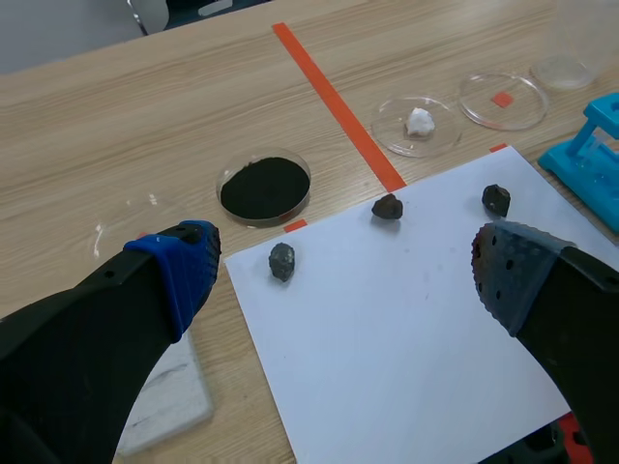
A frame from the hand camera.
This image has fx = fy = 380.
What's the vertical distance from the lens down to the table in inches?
about 10.9 in
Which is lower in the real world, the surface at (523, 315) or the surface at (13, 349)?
the surface at (523, 315)
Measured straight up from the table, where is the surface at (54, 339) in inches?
about 8.5 in
